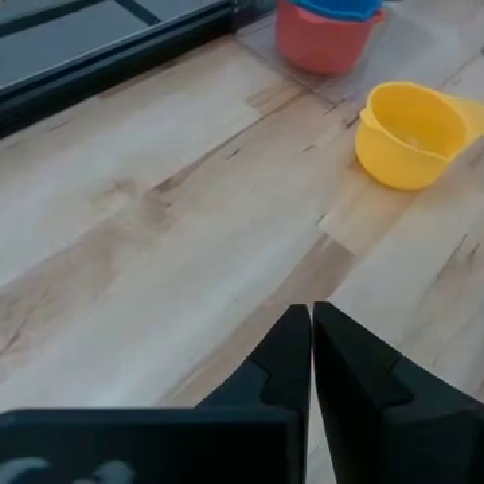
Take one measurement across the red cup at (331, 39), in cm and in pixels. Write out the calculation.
True size ≈ 7.3 cm
Edges: (276, 34), (364, 43)
Size in the image = √((364 − 276)² + (43 − 34)²) = 88 px
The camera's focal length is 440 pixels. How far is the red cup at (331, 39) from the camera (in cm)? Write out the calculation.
Distance = focal length × true size / size in the image = 440 × 7.3 / 88 = 36.5 cm
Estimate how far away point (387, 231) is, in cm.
30.0
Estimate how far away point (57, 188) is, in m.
0.27
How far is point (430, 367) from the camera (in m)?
0.25
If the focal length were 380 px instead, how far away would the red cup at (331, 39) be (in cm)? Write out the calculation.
Distance = focal length × true size / size in the image = 380 × 7.3 / 88 = 31.5 cm
